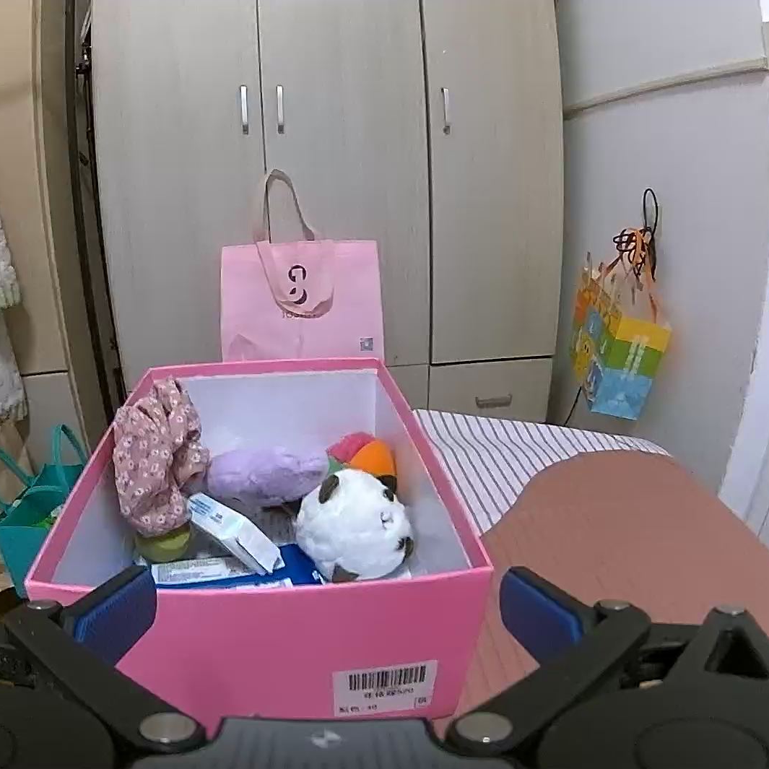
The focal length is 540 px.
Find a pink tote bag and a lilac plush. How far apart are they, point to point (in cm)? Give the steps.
Pink tote bag: at (306, 298), depth ~ 101.2 cm
Lilac plush: at (258, 477), depth ~ 35.0 cm
Difference across the image ~ 30.5 cm
Depth difference = 101.2 - 35.0 = 66.2 cm
Total distance = sqrt(difference across the image**2 + depth difference**2) = sqrt(30.5**2 + 66.2**2) = 72.9 cm
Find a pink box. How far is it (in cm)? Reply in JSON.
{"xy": [314, 653], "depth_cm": 22.1}
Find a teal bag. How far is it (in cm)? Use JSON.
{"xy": [21, 526], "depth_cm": 91.9}
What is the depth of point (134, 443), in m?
0.32
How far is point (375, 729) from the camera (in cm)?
6.0
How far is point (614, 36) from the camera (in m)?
0.75
